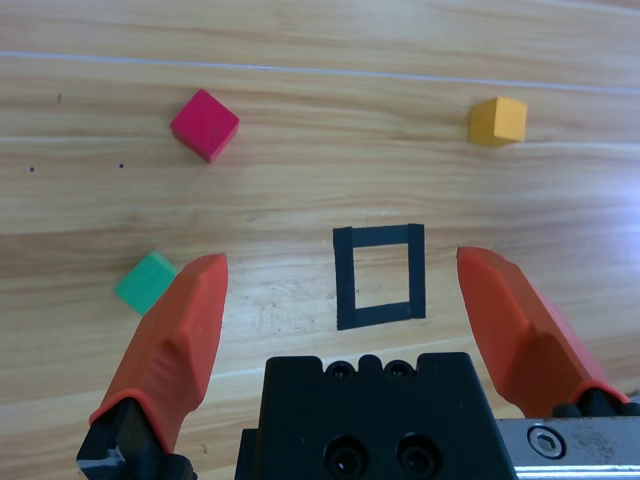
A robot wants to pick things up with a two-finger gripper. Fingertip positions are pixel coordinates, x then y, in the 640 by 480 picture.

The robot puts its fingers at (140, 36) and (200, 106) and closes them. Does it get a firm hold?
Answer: No

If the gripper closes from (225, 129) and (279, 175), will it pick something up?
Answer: No

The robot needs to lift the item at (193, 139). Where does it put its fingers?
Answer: [[175, 107], [234, 154]]

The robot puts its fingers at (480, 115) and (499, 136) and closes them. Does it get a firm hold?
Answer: No

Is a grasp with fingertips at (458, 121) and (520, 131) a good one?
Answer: Yes

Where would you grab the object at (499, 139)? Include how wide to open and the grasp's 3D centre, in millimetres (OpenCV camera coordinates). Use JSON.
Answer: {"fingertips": [[462, 98], [516, 152]], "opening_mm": 89, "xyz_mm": [186, -128, 426]}

